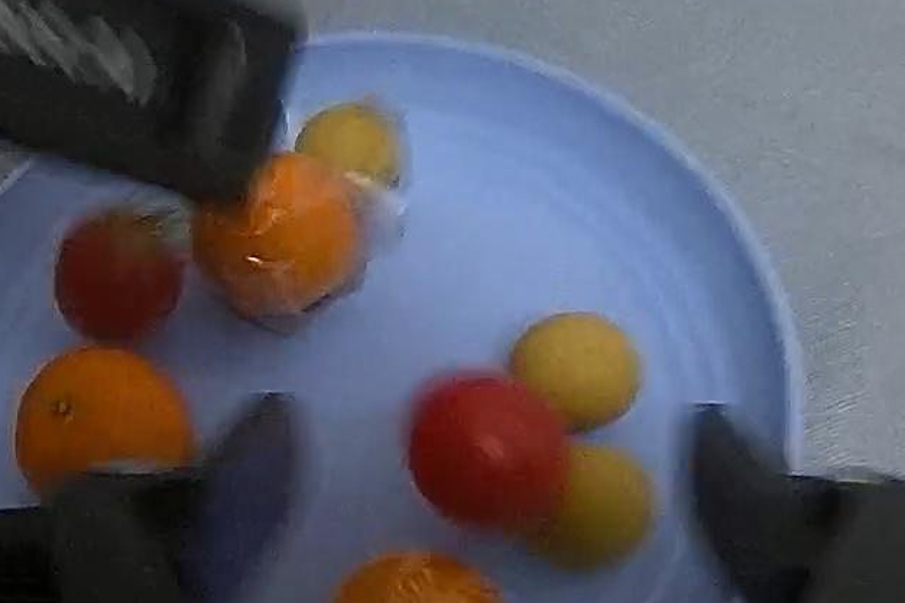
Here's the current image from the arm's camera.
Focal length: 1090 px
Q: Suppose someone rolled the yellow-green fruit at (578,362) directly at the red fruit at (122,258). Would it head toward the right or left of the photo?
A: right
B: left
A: B
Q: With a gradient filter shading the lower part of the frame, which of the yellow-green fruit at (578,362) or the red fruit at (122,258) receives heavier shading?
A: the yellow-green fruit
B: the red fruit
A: A
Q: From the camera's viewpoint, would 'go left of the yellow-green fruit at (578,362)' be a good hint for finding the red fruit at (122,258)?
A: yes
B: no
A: A
